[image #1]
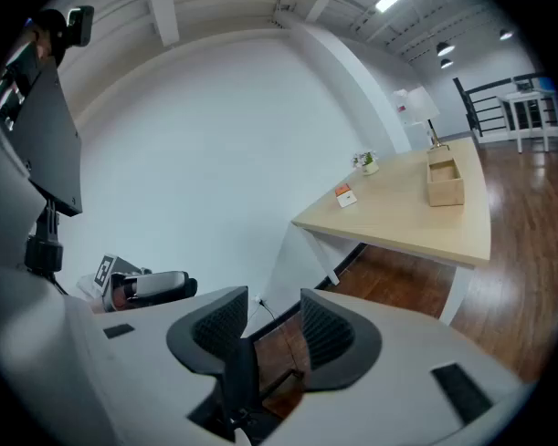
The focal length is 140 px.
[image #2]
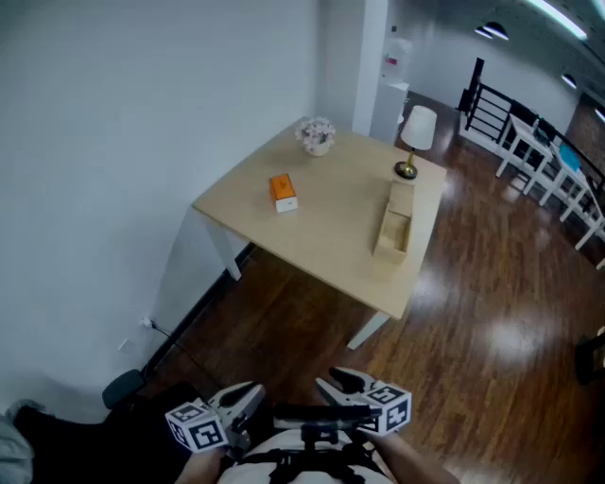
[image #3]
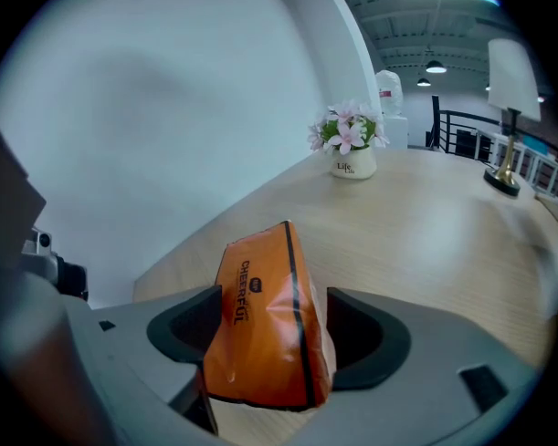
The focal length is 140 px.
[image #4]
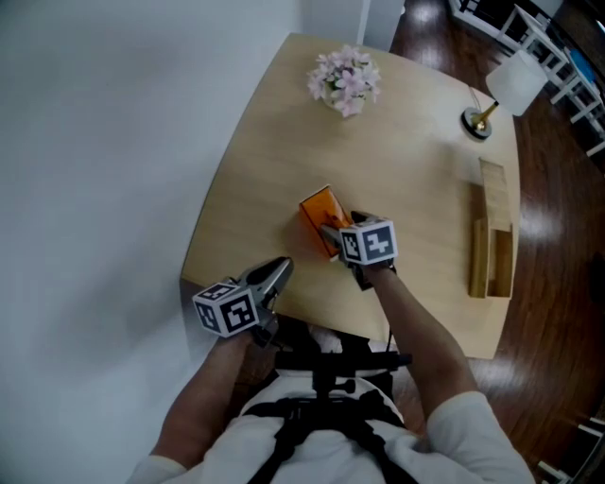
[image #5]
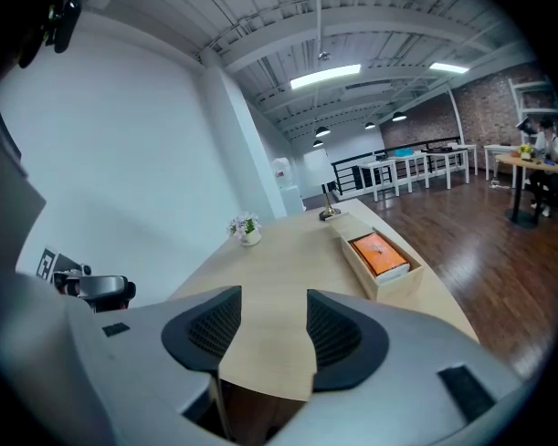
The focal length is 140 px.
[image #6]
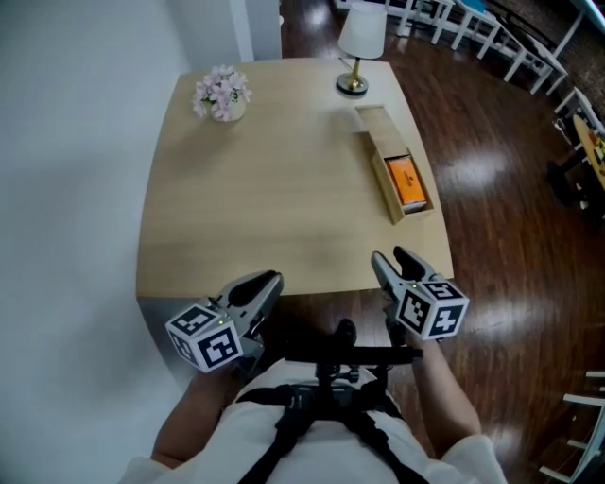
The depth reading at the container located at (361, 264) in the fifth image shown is 11.6 in.
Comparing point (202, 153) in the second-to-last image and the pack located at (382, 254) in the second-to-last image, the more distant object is point (202, 153) in the second-to-last image.
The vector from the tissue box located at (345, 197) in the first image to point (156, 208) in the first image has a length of 45.9 in.
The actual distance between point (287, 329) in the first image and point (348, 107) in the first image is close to 91.2 in.
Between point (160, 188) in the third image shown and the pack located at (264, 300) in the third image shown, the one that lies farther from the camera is point (160, 188) in the third image shown.
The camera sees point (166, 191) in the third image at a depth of 11.7 in.
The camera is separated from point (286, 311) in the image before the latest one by 13.0 in.
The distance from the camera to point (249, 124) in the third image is 16.1 in.
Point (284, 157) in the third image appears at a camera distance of 22.0 in.
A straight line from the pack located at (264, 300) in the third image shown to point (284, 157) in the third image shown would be 22.9 in long.
